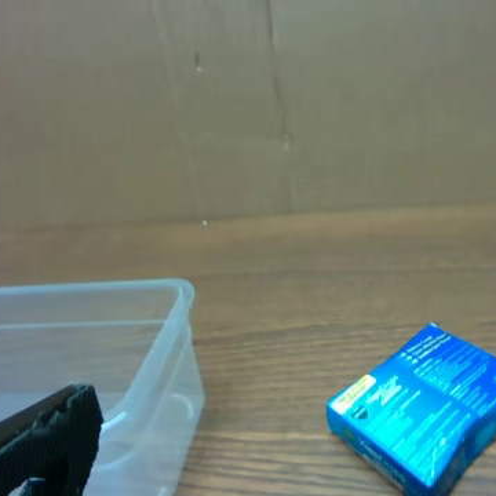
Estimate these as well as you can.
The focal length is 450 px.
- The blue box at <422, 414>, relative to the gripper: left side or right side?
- Right
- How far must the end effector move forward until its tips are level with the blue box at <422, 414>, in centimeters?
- 13.4 centimeters
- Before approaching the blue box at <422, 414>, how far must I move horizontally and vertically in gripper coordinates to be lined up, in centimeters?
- Right: 7.0 centimeters; down: 13.5 centimeters
